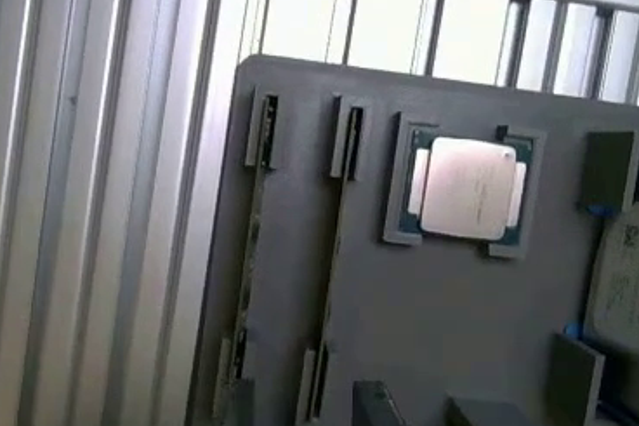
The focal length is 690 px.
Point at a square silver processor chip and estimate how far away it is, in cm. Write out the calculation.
Location: (469, 173)
Opposite edges: (463, 236), (468, 139)
Size in pixels = sqrt((468 - 463)^2 + (236 - 139)^2) = 97 px
Actual size ≈ 4.2 cm
Depth = focal length * actual size / size in pixels = 690 * 4.2 / 97 = 29.9 cm
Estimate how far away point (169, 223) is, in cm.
32.0
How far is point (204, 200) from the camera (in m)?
0.32
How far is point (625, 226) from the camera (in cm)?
28.8
